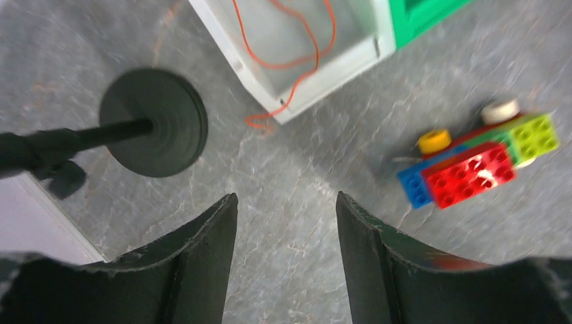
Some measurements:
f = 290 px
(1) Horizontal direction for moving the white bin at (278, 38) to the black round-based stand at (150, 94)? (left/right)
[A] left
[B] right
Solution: [A] left
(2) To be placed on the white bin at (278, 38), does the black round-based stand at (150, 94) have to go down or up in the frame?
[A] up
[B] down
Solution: [A] up
